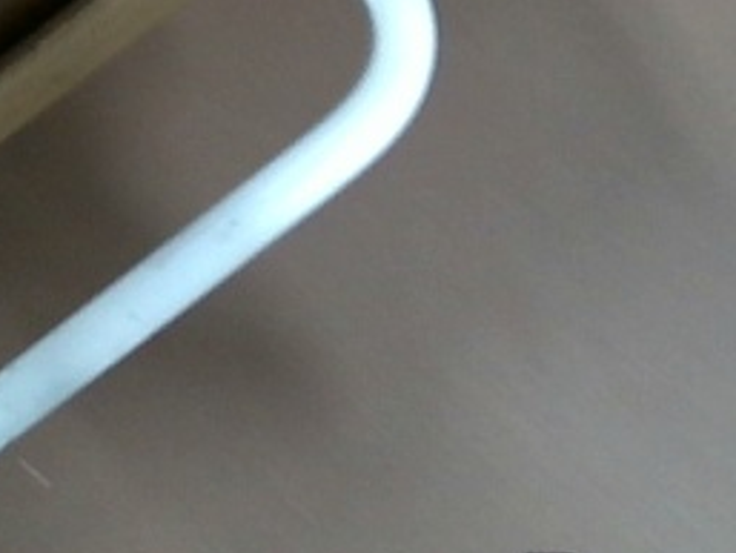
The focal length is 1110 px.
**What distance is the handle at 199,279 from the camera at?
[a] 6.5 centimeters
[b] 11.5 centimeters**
[b] 11.5 centimeters

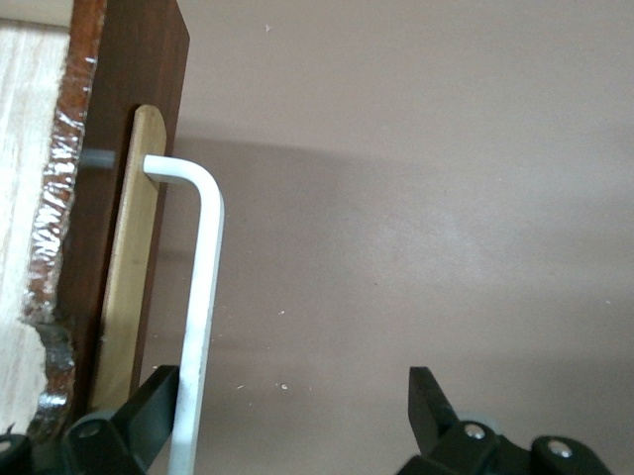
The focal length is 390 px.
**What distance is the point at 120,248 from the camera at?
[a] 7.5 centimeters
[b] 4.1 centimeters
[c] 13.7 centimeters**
[c] 13.7 centimeters

